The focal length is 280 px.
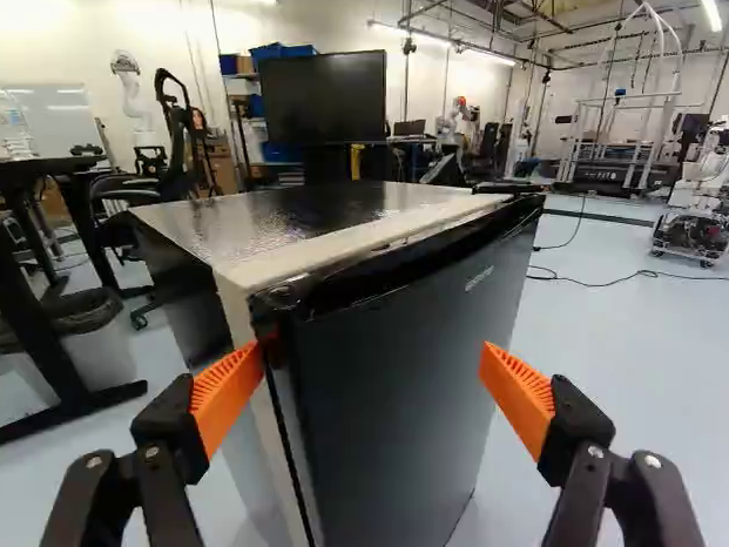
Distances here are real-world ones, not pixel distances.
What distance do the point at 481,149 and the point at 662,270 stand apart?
675.3 cm

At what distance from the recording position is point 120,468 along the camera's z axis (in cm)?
10.0

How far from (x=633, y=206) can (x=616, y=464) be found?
5726 millimetres

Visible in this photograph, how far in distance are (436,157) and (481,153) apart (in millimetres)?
2183

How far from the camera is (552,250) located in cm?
263.2

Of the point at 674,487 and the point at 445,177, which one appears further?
the point at 445,177

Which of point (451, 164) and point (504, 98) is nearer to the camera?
point (451, 164)

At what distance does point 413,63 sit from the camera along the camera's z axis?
20.163 feet

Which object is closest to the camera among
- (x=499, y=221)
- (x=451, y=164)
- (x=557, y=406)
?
(x=557, y=406)

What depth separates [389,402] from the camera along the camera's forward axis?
0.233 metres

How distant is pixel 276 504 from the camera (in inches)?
12.84

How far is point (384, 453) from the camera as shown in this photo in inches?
10.02

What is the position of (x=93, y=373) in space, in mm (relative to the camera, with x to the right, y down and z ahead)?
(-1009, 375, 1039)

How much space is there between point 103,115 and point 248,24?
7.537ft

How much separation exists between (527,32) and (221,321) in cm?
974.0

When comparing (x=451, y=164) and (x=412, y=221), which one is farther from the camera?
(x=451, y=164)

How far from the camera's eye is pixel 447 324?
278 millimetres

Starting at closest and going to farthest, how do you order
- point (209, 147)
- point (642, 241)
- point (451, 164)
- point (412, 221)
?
1. point (412, 221)
2. point (642, 241)
3. point (209, 147)
4. point (451, 164)

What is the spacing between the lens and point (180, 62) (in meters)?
3.760

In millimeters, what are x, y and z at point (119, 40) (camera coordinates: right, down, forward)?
(-2867, -2726, 3368)

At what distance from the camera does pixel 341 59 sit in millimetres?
2955

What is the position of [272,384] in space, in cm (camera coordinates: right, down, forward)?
(-6.0, 7.4, 18.3)

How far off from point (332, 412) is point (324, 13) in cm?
615.5
